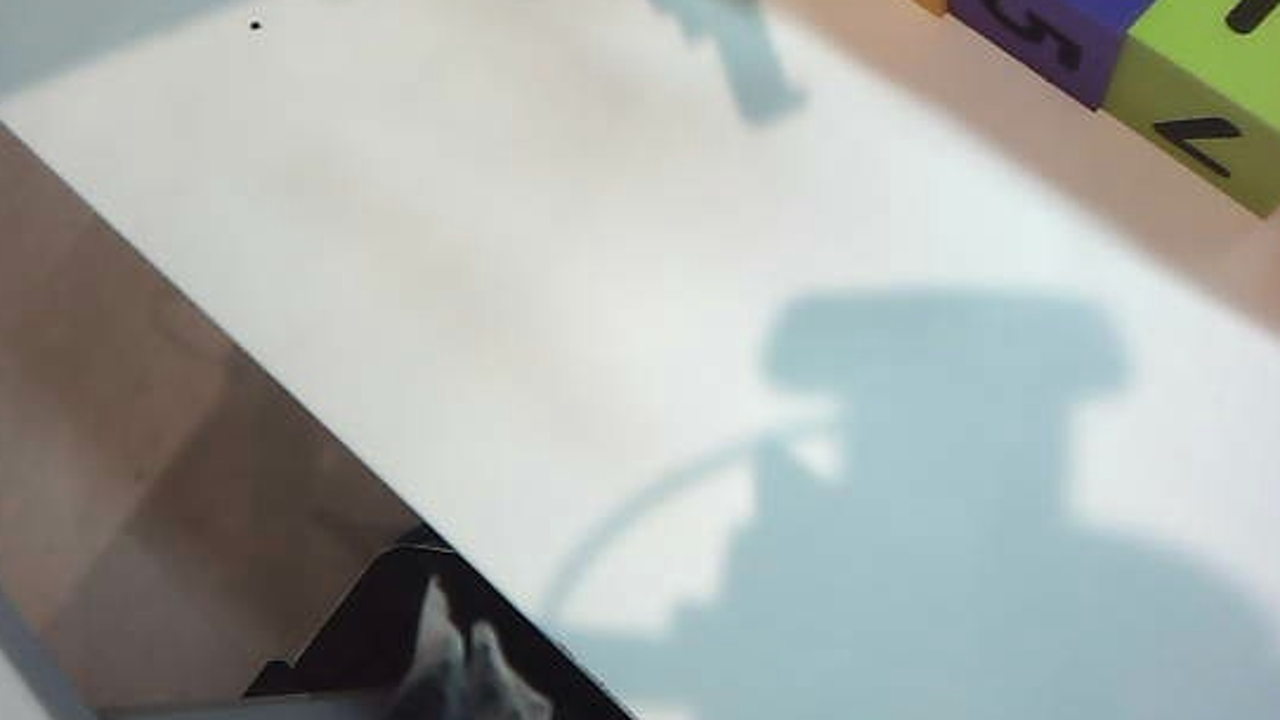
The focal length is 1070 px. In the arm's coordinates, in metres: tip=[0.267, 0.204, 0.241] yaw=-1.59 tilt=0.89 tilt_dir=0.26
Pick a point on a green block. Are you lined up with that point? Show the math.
Green block: pixel (1207, 81)
Spot straight below the gripper: (792, 608)
Error right in the image ≈ 0.104 m
Error up in the image ≈ 0.115 m
Image right, in the arm's axes = (cos(yaw), sin(yaw)) = (cos(-1.59), sin(-1.59)) = (-0.019, -1.000)
Image up, in the arm's axes = (-sin(yaw), cos(yaw)) = (1.000, -0.019)
Move = error right × image right + error up × image up = 0.104 × (-0.019, -1.000) + 0.115 × (1.000, -0.019) = (0.113, -0.106) m
Target = tip + move = (0.267, 0.204) + (0.113, -0.106) = (0.380, 0.098) m
Distance to move = √(0.113² + (-0.106)²) = 0.155 m
Lined up (within 0.02 m)? 0.155 ≥ 0.02, so no
